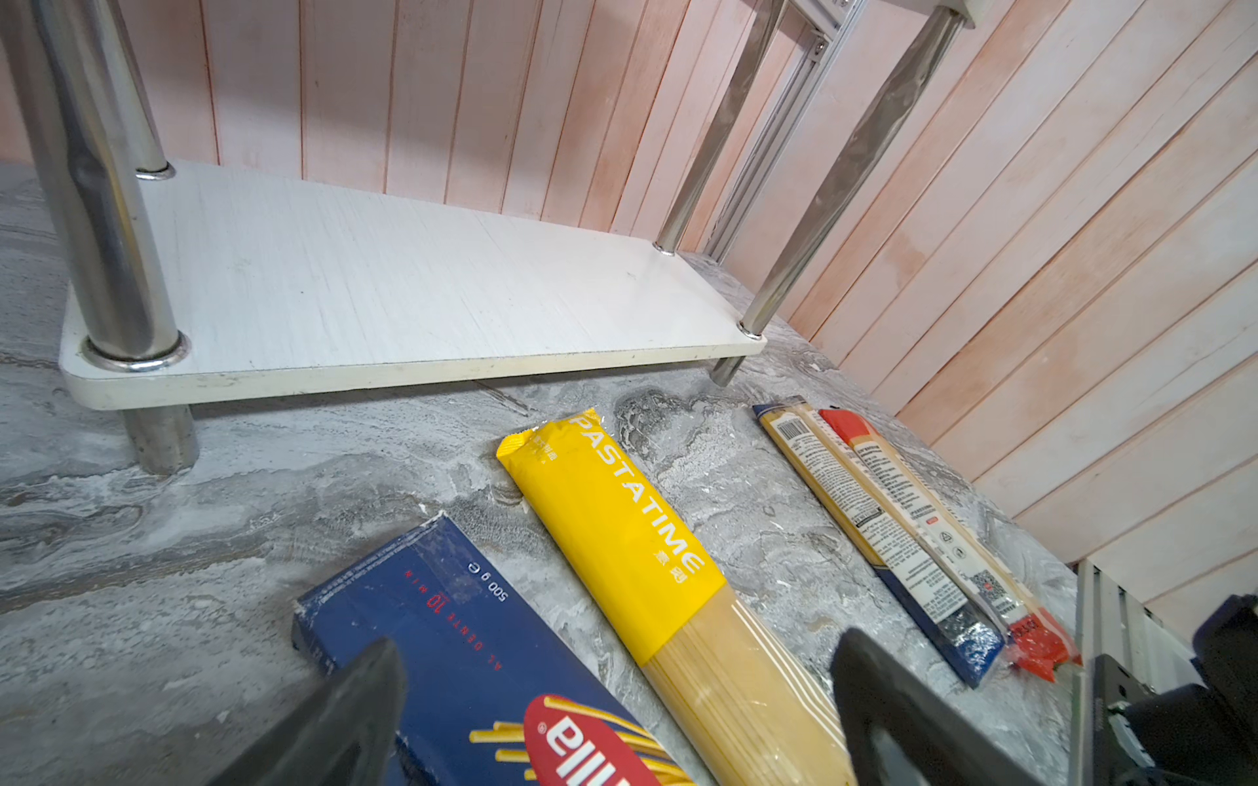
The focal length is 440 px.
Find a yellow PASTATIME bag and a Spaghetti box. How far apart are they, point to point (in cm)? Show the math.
Yellow PASTATIME bag: at (644, 566), depth ≈ 25.6 cm
Spaghetti box: at (508, 713), depth ≈ 16.8 cm
Gap across the image ≈ 6.2 cm
Depth gap = 25.6 - 16.8 = 8.8 cm
Total distance = √(gap across the image² + depth gap²) = √(6.2² + 8.8²) = 10.8 cm
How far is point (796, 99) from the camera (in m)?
0.756
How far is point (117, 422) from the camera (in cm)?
22.1
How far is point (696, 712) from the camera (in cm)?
22.1
